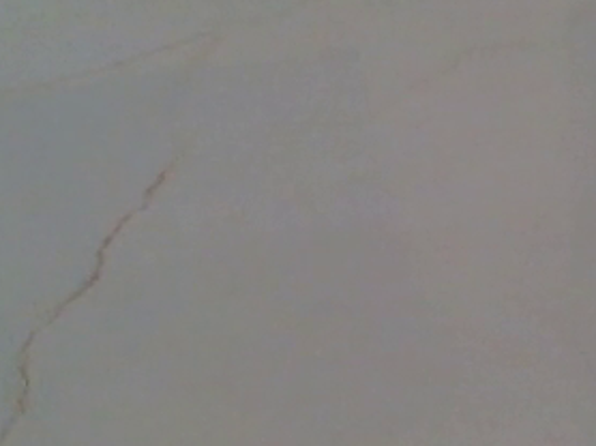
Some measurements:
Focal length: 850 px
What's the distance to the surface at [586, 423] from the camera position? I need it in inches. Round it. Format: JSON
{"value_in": 6}
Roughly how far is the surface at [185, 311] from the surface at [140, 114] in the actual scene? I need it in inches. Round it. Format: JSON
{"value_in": 3}
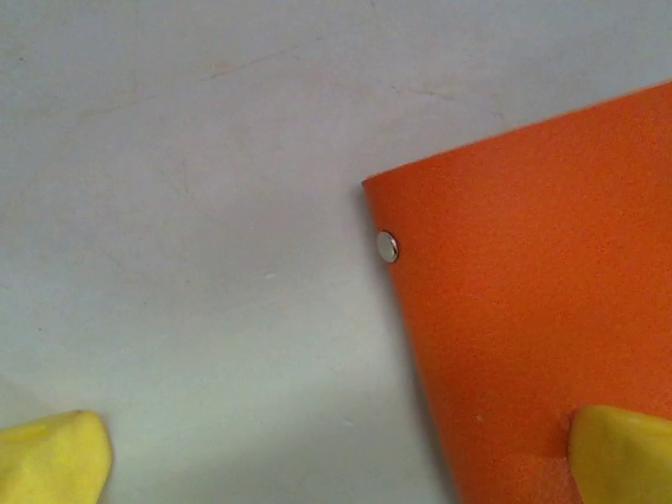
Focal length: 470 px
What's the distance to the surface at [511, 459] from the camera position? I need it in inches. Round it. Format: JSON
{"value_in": 4}
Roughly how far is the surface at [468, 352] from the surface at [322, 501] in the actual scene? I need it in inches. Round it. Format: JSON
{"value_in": 2}
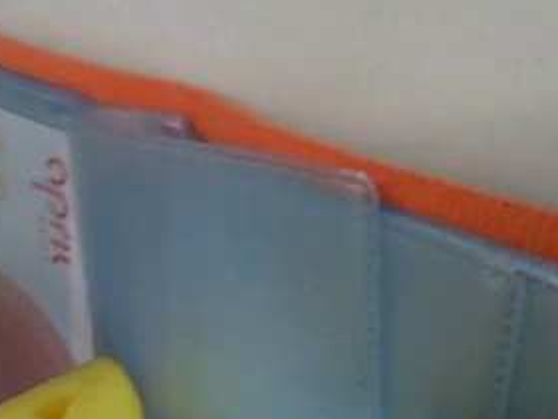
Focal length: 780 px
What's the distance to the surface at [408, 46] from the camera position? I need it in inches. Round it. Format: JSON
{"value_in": 4}
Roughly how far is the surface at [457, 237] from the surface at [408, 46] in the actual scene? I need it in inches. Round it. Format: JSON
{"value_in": 1}
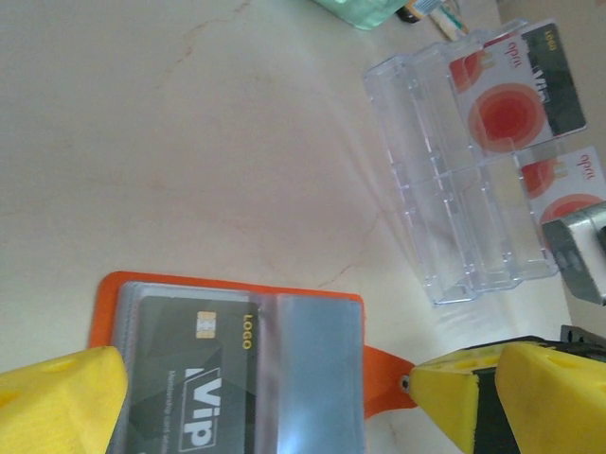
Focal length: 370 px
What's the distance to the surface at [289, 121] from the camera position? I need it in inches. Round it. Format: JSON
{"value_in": 9}
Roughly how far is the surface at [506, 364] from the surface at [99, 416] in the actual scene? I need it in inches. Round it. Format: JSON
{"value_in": 4}
